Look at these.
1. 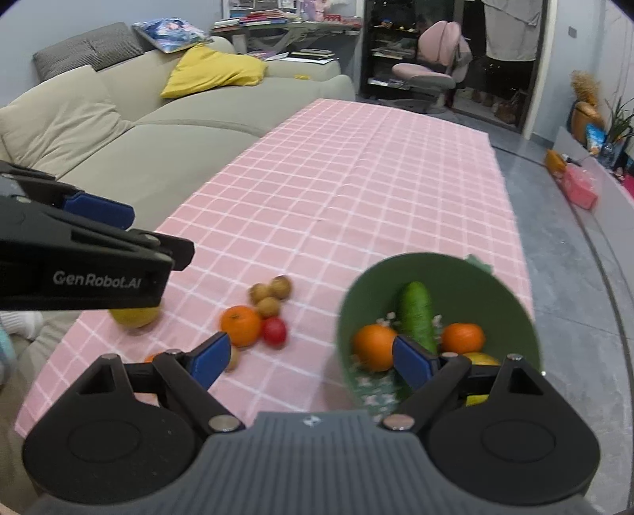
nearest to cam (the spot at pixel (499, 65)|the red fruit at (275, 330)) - the red fruit at (275, 330)
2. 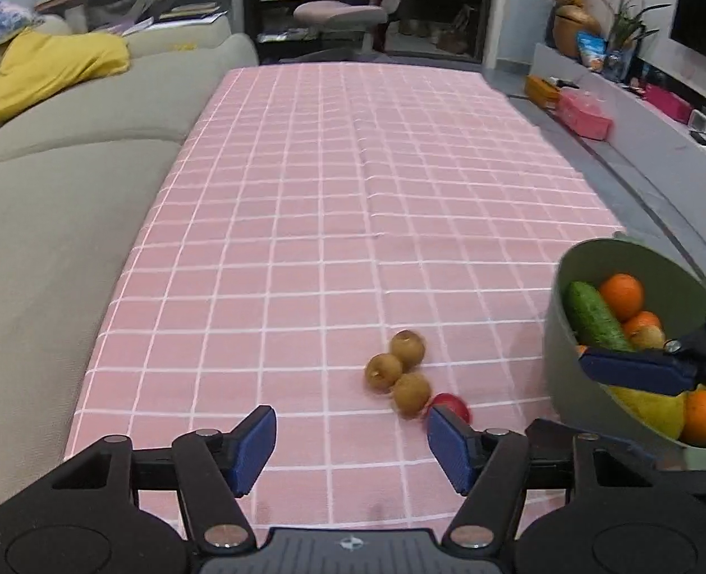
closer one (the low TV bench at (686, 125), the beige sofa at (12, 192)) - the beige sofa
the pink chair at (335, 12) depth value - 1.76 meters
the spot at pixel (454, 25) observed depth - 3.10 meters
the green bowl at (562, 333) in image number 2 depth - 0.23 meters
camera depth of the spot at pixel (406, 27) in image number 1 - 1.77 meters
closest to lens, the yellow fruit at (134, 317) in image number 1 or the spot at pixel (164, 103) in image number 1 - the yellow fruit at (134, 317) in image number 1
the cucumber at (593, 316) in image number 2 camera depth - 0.28 meters
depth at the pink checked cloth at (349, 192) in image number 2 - 0.47 meters
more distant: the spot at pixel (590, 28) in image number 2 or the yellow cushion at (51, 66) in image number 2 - the spot at pixel (590, 28) in image number 2
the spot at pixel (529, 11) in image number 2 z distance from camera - 2.24 meters
